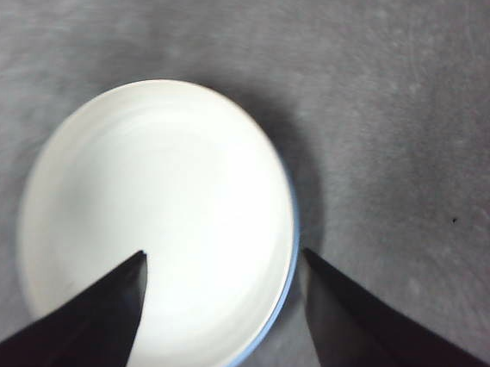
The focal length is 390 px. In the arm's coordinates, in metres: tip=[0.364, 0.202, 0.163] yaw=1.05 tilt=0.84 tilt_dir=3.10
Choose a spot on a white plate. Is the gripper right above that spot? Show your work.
White plate: at (159, 168)
Spot straight below the gripper: (321, 287)
Gap right in the image ≈ -0.109 m
Gap up in the image ≈ 0.086 m
Image right, in the arm's axes = (cos(yaw), sin(yaw)) = (cos(1.05), sin(1.05)) = (0.498, 0.867)
Image up, in the arm's axes = (-sin(yaw), cos(yaw)) = (-0.867, 0.498)
Move = gap right * image right + gap up * image up = -0.109 * (0.498, 0.867) + 0.086 * (-0.867, 0.498) = (-0.129, -0.052) m
New position = tip + move = (0.364, 0.202) + (-0.129, -0.052) = (0.235, 0.150) m
Distance to move = sqrt((-0.129)^2 + (-0.052)^2) = 0.139 m
Lined up (within 0.02 m)? 0.139 >= 0.02, so no
